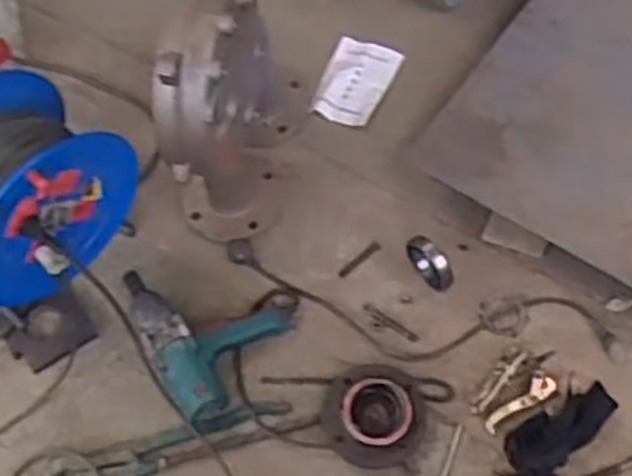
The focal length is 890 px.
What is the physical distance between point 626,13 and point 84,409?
112.6cm

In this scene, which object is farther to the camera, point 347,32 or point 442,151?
point 347,32

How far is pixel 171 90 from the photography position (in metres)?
1.265

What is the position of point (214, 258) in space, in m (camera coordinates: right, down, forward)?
(-0.166, 0.033, 1.462)

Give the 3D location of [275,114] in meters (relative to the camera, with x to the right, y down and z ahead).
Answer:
(-0.069, -0.211, 1.529)

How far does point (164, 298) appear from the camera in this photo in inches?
57.66

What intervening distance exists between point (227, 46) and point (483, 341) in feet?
1.927

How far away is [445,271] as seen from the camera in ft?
4.464

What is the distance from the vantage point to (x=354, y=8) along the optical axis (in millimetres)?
1692

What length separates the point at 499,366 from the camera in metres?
1.331

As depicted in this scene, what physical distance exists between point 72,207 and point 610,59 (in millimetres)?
931

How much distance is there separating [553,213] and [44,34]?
1.047 meters

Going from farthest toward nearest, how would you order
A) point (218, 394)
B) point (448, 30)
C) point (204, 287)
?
1. point (448, 30)
2. point (204, 287)
3. point (218, 394)

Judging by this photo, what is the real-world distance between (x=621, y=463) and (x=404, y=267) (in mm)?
437

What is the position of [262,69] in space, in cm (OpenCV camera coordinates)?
(-8.7, -27.6, 145.6)

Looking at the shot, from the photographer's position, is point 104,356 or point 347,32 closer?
point 104,356

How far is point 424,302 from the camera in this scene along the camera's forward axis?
1410 mm

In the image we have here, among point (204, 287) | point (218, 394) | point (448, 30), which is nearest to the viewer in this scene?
point (218, 394)

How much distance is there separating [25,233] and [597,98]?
3.099 feet

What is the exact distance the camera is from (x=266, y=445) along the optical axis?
51.99 inches

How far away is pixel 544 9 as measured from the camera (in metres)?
1.580

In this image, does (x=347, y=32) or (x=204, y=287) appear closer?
(x=204, y=287)

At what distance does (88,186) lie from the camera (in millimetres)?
1326
